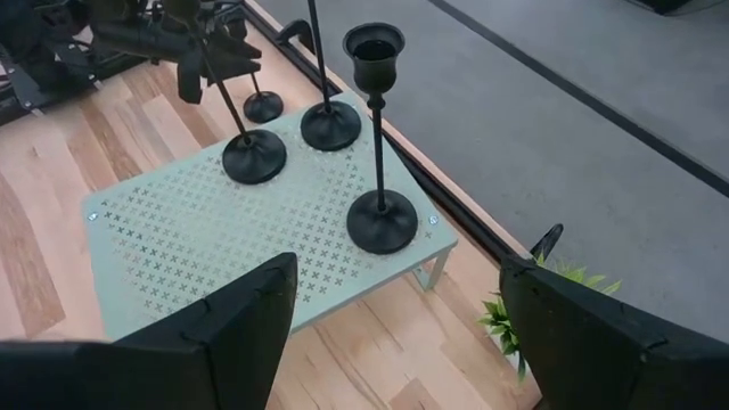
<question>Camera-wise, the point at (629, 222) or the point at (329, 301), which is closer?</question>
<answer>point at (329, 301)</answer>
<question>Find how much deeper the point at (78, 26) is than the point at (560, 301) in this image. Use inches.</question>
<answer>16.2</answer>
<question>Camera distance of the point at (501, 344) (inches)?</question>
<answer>14.4</answer>
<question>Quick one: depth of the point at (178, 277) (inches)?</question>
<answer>13.3</answer>
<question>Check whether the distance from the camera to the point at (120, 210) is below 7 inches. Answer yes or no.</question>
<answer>no</answer>
